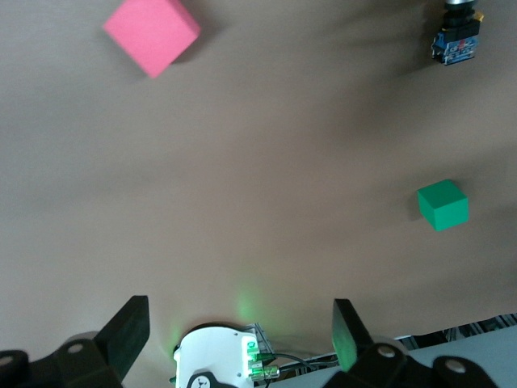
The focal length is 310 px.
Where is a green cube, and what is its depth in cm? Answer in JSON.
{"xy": [443, 204], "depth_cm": 45.3}
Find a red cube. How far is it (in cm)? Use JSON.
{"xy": [152, 34], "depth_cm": 28.3}
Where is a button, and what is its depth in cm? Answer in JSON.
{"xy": [456, 42], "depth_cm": 34.0}
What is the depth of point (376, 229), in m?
0.534
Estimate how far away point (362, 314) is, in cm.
68.1
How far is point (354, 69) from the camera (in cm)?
37.5
